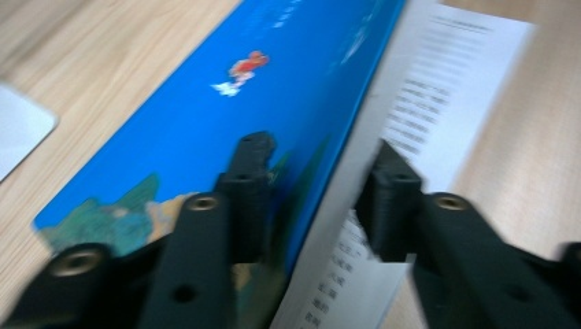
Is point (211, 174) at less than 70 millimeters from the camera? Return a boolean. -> False
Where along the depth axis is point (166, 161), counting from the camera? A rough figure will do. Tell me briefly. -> Around 154 millimeters.
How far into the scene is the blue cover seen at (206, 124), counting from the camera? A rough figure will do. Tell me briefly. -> 162 millimeters.
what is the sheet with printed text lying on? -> the printed sheet is lying on the light wooden surface.
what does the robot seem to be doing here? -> grasping or moving a book
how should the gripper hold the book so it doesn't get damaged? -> grip it firmly but gently so the cover and pages don't bend or crease.
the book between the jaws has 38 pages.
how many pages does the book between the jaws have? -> it has 38 pages.
